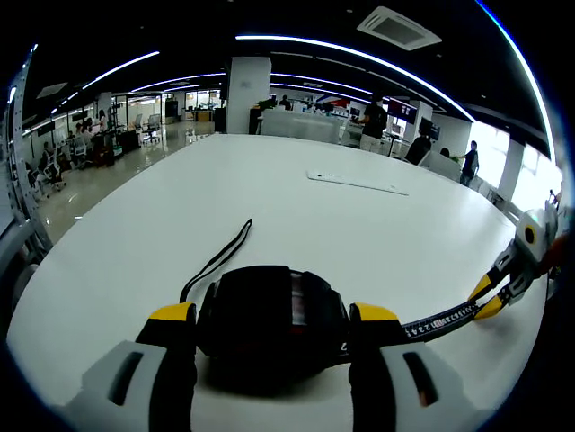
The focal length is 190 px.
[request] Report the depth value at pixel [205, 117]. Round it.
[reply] 5.0m.
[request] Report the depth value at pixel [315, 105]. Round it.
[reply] 5.1m.
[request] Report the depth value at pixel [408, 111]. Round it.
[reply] 2.5m.
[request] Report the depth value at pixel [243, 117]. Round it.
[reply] 4.6m.
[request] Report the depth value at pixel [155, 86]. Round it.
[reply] 4.1m.
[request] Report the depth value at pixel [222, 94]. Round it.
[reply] 4.5m.
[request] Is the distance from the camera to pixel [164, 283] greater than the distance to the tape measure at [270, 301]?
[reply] Yes.
